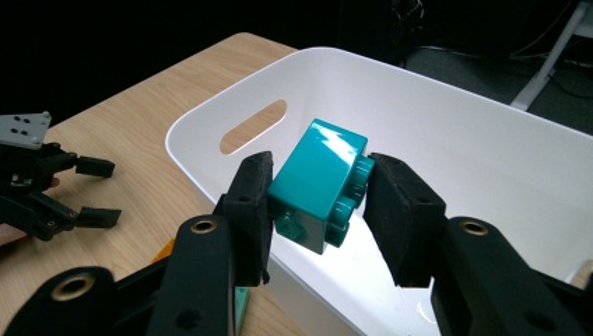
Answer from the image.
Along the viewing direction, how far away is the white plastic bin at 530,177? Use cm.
roughly 21 cm
